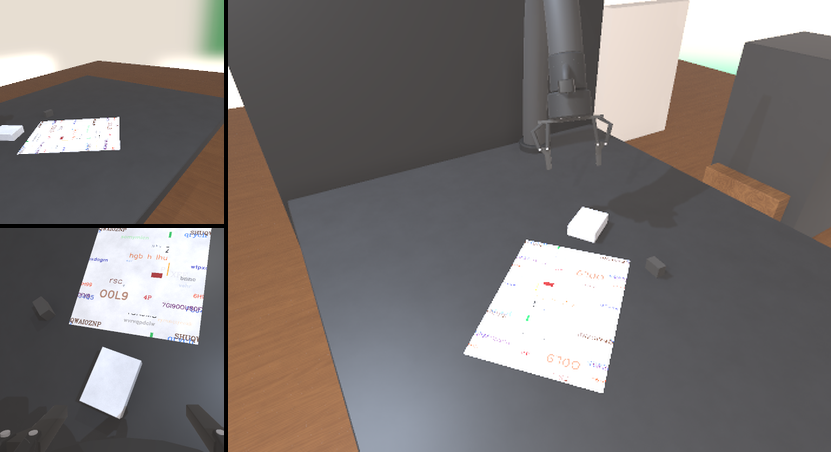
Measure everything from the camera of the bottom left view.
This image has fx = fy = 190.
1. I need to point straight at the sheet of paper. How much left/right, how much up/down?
Right 3.4 cm / up 13.5 cm.
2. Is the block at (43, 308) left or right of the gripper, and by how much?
Left 13.6 cm.
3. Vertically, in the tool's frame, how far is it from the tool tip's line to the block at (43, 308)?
Up 9.1 cm.
